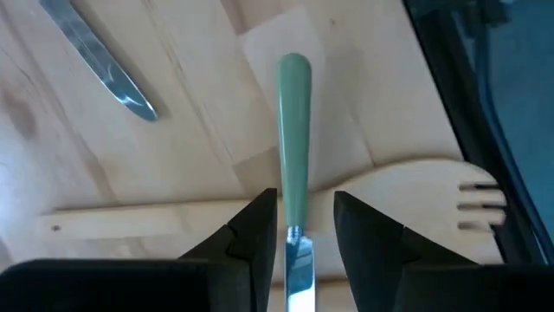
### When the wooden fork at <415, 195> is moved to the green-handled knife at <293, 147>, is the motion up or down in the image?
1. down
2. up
2.

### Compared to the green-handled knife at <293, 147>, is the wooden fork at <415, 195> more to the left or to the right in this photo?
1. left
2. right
2.

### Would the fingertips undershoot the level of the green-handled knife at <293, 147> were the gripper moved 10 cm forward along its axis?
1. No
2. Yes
1.

